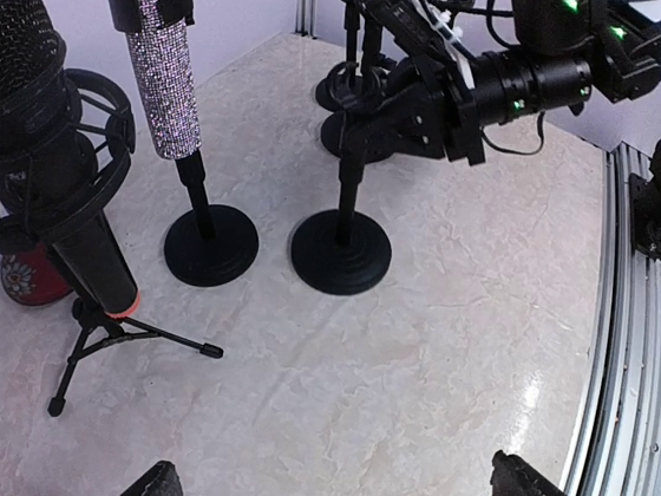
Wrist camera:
To reach the black microphone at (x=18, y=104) from the image centre, should the gripper move away from or towards the image's right edge?
A: towards B: away from
Answer: B
If this photo were flipped top-to-bottom, on which side of centre would the black microphone be: right or left?
A: right B: left
Answer: B
